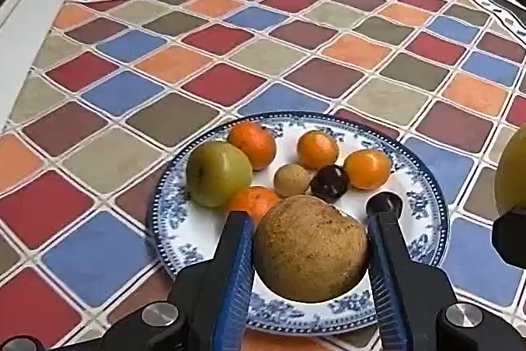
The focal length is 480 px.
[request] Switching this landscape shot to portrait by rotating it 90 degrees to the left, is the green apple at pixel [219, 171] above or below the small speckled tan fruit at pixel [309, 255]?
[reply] Below.
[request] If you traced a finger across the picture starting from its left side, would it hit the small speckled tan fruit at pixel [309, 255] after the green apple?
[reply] Yes.
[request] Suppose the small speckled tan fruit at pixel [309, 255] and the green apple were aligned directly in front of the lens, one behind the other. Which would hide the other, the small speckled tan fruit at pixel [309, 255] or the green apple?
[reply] The small speckled tan fruit.
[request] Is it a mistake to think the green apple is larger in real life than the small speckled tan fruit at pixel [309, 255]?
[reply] No.
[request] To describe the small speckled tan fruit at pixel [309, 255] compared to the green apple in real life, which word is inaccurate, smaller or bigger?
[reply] Bigger.
